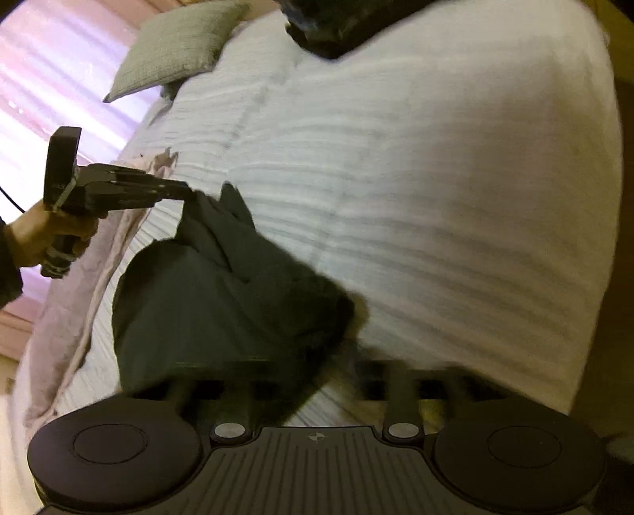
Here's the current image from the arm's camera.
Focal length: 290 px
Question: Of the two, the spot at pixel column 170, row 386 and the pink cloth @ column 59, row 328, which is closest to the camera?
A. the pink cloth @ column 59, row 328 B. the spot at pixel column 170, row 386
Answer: B

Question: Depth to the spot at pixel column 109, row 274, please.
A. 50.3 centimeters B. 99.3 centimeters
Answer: A

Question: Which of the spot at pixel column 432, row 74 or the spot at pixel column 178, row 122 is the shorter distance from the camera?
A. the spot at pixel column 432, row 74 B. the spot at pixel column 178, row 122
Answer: A

